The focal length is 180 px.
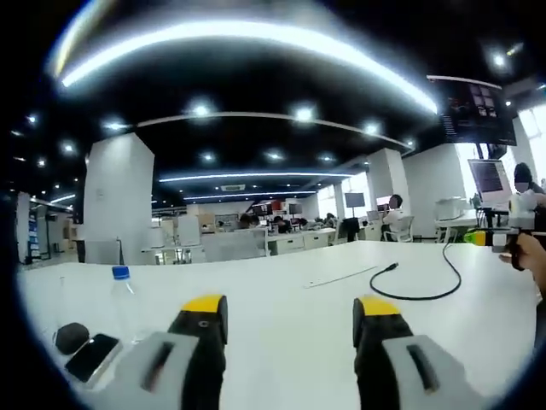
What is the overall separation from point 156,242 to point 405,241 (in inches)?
163.26

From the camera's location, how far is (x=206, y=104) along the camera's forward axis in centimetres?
227.0

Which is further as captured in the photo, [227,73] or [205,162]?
[205,162]

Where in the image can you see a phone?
(92, 357)

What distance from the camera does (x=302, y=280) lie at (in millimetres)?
561

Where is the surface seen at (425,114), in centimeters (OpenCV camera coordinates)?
(281.1, -192.3, 241.2)

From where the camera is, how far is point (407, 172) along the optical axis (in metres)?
4.547

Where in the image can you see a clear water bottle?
[124, 298]

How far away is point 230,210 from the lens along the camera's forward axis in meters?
5.363

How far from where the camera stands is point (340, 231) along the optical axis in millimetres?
2613

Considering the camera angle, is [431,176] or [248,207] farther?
[248,207]

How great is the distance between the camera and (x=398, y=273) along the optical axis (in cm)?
45.1

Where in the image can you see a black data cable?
[421, 298]

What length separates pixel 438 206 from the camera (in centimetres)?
168.0

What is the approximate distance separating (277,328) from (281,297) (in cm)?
15.3

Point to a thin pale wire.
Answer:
[341, 276]

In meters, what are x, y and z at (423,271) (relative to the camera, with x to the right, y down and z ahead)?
(0.422, 0.185, 0.408)

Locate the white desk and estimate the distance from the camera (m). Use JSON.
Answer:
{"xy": [281, 282], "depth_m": 0.567}

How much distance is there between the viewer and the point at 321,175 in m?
5.524

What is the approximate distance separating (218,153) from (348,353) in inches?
173.84

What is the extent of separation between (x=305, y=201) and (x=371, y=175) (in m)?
2.487

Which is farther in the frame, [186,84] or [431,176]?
[431,176]
